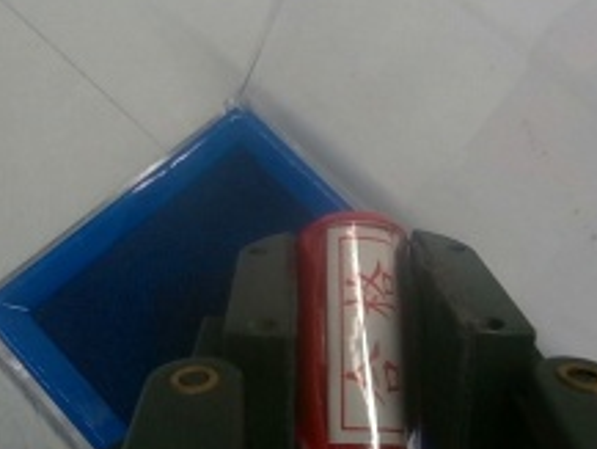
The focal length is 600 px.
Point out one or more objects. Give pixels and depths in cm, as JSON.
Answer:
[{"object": "red cylinder stamp", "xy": [353, 334], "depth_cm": 8.7}]

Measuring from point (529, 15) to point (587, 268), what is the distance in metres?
0.09

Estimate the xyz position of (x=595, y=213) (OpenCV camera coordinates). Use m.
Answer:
(0.090, -0.003, 0.181)

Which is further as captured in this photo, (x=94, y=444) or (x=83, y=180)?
(x=83, y=180)

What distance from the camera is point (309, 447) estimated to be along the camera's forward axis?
0.272 feet

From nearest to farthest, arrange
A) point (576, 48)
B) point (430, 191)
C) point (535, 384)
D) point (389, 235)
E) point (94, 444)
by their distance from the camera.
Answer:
point (535, 384), point (389, 235), point (94, 444), point (430, 191), point (576, 48)

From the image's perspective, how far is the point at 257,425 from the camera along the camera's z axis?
76mm

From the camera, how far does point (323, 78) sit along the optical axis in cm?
18.8

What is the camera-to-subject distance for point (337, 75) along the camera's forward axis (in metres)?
0.19

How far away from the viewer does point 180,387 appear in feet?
0.22

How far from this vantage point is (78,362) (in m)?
0.13

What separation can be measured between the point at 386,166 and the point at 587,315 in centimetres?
7.1

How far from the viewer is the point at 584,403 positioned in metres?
0.07

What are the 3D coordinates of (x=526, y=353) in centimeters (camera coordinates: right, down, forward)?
(2.8, 1.6, 7.3)

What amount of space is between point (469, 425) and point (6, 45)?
0.17 metres

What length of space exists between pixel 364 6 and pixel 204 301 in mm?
116

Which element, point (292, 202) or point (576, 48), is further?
point (576, 48)

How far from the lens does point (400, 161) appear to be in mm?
180
